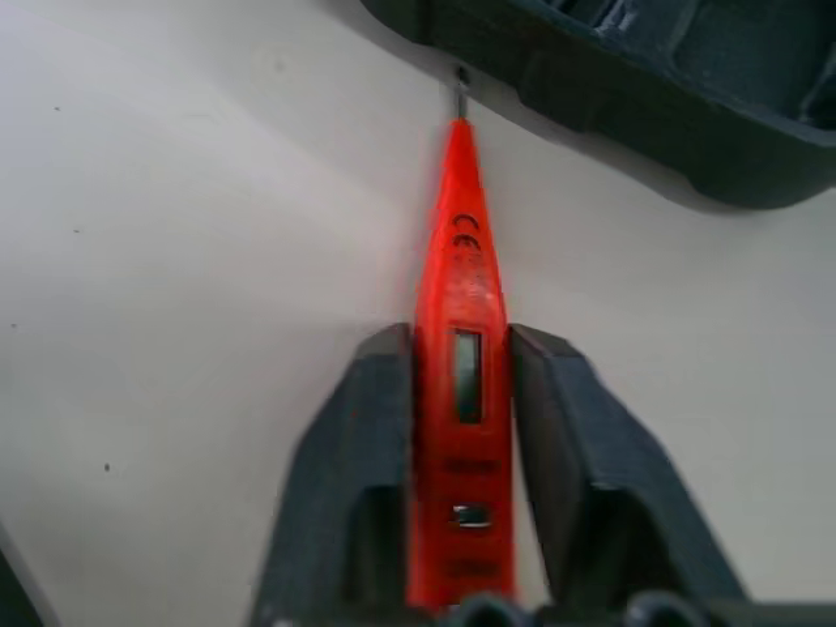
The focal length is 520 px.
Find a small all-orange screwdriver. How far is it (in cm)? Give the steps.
Position in the image: (460, 379)
Endpoints: (414, 340), (506, 340)
Apparent size = 506 − 414 = 92 px
Physical size ≈ 1.7 cm
Distance = focal length × physical size ÷ apparent size = 520 × 1.7 ÷ 92 = 9.6 cm
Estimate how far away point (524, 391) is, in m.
0.087
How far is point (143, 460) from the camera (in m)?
0.090
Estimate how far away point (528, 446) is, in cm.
8.5
